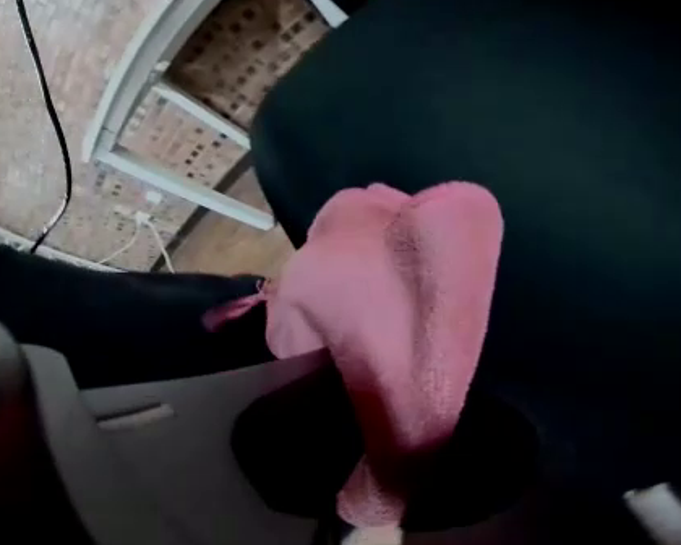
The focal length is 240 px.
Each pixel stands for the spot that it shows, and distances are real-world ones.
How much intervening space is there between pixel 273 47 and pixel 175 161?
2.921 feet

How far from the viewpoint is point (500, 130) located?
87 mm

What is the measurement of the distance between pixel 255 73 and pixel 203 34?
294mm

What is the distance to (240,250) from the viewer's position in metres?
1.398

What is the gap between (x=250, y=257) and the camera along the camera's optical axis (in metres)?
1.331

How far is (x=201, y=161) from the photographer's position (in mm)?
1352

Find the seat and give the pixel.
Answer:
(605, 138)

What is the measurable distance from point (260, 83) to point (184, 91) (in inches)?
14.51

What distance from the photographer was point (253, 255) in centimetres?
131.1

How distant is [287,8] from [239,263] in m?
1.266

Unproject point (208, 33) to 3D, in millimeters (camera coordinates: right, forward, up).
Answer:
(-617, 692, 922)

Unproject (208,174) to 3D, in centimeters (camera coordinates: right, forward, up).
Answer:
(-87.4, 145.9, 58.6)

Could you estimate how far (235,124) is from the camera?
1.154 metres

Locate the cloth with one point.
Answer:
[404, 294]

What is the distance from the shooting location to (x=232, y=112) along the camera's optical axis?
108.7cm

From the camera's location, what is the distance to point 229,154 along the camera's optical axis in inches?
53.45
